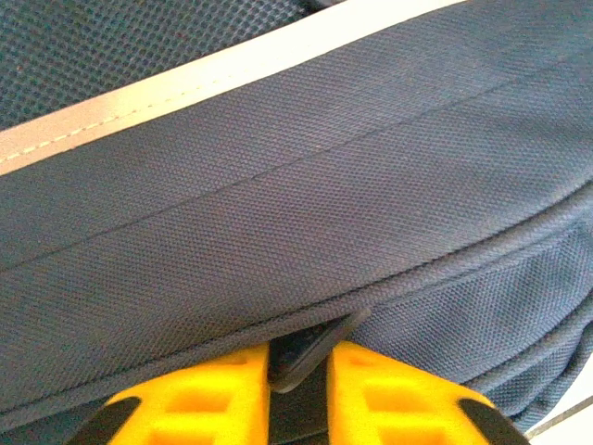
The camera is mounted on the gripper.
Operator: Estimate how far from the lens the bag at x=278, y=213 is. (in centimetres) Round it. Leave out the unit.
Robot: 8
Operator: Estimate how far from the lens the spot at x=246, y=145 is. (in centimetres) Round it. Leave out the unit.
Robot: 8
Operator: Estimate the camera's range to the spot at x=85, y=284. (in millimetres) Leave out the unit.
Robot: 79
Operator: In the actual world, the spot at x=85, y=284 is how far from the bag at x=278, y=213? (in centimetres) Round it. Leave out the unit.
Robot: 4
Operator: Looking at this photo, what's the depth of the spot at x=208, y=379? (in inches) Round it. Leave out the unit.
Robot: 3
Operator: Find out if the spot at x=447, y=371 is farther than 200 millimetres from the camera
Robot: Nope
